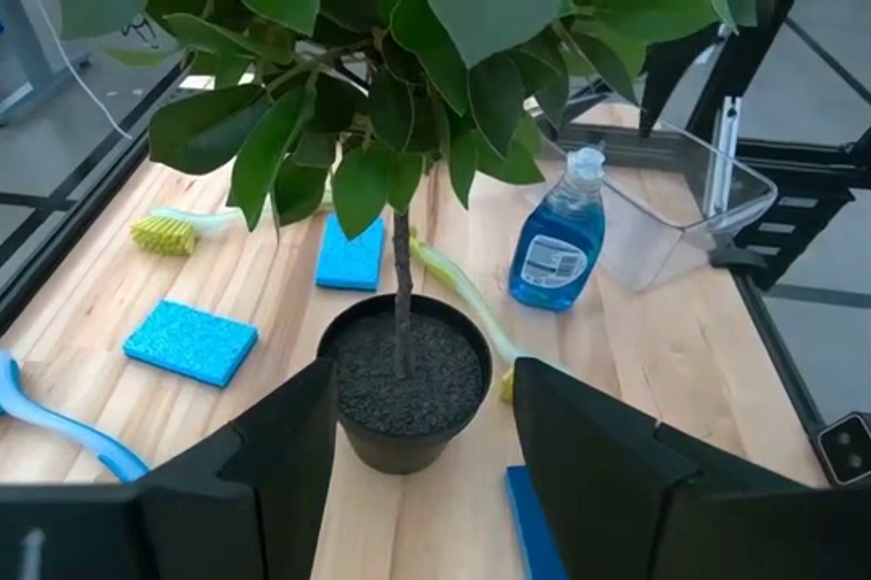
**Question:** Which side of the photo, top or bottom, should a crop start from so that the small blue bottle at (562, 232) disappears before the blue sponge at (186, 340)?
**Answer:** Top

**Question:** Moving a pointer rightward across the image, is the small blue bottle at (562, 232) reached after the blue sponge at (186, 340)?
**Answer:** Yes

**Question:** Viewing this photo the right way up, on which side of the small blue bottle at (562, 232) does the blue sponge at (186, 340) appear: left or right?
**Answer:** Left

